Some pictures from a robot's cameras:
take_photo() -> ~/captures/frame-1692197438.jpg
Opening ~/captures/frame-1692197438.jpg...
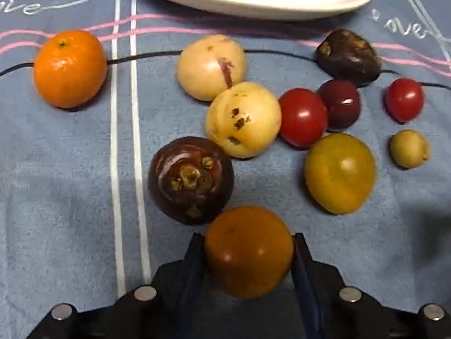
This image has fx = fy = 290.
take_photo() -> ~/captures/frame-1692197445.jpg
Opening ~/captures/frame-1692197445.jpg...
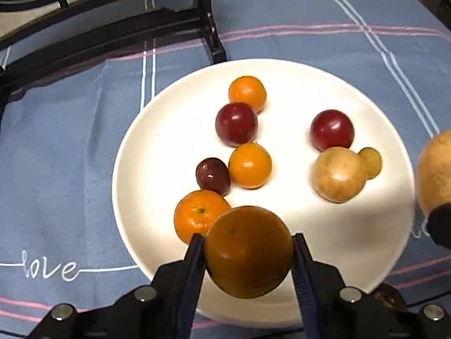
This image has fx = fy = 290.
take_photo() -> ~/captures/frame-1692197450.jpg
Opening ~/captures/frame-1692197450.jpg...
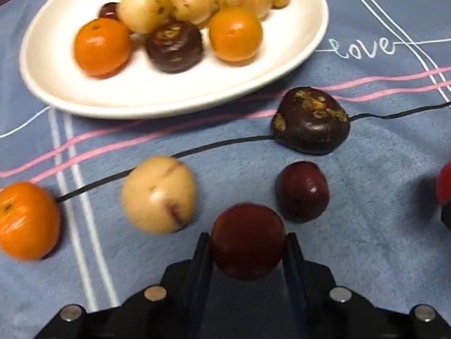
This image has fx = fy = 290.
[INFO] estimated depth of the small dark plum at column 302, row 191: 14 centimeters.
